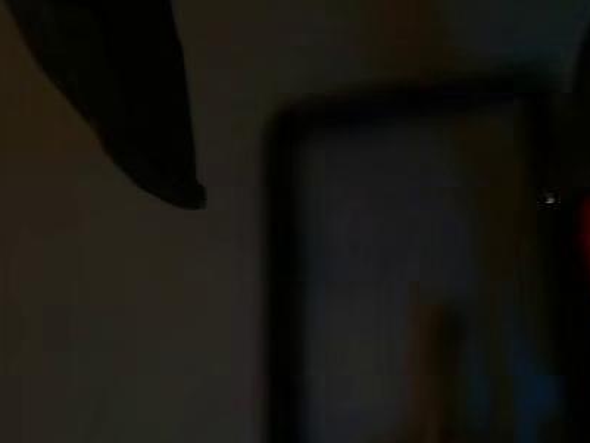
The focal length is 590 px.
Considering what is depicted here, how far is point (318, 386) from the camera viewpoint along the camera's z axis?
0.133 metres

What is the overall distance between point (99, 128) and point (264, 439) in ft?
0.264

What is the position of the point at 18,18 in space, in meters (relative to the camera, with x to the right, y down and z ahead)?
(-0.032, -0.023, 0.070)

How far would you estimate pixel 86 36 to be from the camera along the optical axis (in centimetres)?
7.2

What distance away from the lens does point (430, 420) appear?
0.119 meters

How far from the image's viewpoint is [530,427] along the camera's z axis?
0.369 feet

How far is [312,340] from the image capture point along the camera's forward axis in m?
0.137

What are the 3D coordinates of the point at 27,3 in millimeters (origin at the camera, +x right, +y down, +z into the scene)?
(-30, -24, 69)

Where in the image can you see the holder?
(414, 331)

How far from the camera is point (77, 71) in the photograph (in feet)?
0.251

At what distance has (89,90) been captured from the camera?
0.259ft

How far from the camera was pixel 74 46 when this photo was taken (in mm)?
73
